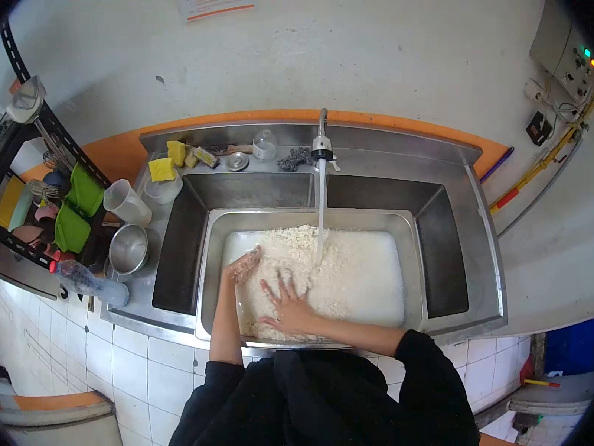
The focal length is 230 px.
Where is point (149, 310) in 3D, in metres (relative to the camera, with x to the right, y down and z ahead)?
(-0.454, 0.272, 0.559)

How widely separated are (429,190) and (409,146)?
0.220m

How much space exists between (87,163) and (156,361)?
1.361 m

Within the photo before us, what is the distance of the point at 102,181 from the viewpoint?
596 mm

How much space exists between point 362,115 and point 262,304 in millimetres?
678

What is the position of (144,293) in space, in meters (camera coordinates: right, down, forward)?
(-0.483, 0.225, 0.581)

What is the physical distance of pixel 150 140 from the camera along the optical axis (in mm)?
819

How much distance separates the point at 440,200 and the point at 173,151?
1099 mm

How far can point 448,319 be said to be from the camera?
562 millimetres

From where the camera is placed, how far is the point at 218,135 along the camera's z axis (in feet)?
2.617

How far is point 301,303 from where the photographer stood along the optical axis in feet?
1.638

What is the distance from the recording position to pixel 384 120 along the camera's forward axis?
2.360ft

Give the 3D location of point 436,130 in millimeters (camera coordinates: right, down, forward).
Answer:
(570, -373, 739)

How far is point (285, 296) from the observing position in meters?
0.513

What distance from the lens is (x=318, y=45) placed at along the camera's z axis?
480 millimetres

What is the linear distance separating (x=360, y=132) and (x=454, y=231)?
0.514 meters

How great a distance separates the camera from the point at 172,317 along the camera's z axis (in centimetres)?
56.3

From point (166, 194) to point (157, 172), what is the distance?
96 millimetres
